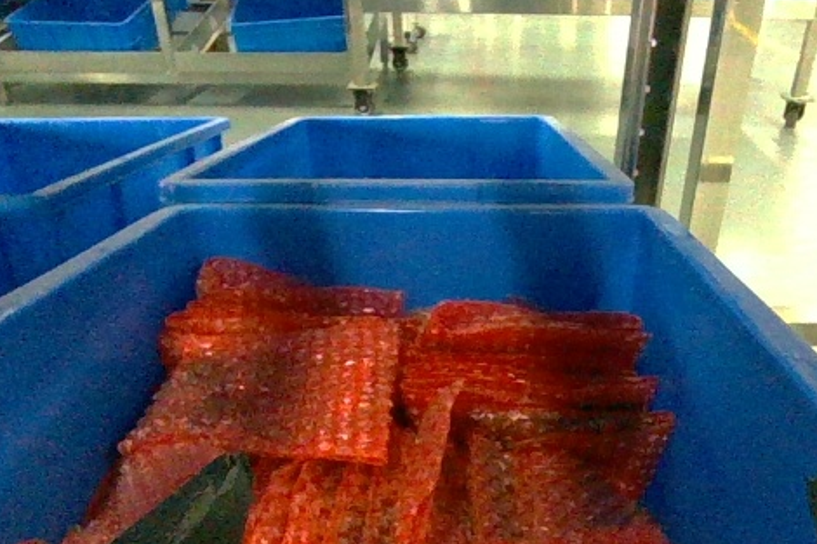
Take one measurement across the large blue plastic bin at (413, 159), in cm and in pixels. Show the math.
Actual size ≈ 34.8 cm
Opposite edges: (207, 159), (605, 159)
Size in pixels = 605 − 207 = 398 px
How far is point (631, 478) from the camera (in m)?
0.393
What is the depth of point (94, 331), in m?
0.365
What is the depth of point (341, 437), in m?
0.341
